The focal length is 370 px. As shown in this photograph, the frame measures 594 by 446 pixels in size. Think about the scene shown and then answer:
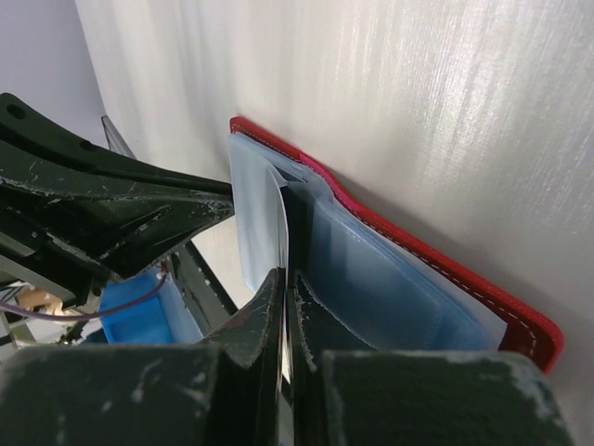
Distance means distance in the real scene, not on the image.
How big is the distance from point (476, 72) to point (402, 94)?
0.068 feet

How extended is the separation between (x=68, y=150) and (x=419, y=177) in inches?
6.64

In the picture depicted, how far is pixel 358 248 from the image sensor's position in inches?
4.54

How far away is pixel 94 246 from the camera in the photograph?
0.195m

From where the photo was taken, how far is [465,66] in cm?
7.7

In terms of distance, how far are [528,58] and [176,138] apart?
26.5cm

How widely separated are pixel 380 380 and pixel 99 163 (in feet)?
0.624

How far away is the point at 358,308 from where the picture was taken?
0.408ft

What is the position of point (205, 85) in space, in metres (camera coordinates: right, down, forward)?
(-0.051, -0.079, 0.203)

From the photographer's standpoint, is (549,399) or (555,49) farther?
(555,49)

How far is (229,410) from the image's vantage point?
3.5 centimetres

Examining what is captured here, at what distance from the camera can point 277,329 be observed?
85 mm

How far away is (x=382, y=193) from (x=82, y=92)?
71.6 cm

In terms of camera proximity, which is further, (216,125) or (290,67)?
(216,125)

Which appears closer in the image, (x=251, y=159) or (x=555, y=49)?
(x=555, y=49)

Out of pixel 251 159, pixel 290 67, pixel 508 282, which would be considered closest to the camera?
pixel 508 282

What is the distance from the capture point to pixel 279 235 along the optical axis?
15.7 cm

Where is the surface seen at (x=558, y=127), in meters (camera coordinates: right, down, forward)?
(0.048, -0.018, 0.066)

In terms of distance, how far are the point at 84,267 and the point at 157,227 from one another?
46 mm

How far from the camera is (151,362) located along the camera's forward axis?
0.033 metres

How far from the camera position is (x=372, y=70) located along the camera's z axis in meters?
0.099

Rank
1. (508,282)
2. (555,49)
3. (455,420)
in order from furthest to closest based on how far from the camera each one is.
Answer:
1. (508,282)
2. (555,49)
3. (455,420)

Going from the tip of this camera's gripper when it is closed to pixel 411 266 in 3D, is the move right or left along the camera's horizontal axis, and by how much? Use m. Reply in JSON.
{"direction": "right", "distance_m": 0.036}

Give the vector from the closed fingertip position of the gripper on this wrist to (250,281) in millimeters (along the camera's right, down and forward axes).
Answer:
(-22, 10, 50)

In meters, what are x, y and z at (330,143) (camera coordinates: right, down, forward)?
(0.012, -0.028, 0.124)

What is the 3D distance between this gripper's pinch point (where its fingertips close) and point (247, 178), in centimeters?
4.9

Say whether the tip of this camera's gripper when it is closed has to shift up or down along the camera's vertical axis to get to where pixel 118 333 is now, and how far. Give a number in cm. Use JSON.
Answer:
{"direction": "down", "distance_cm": 18.6}
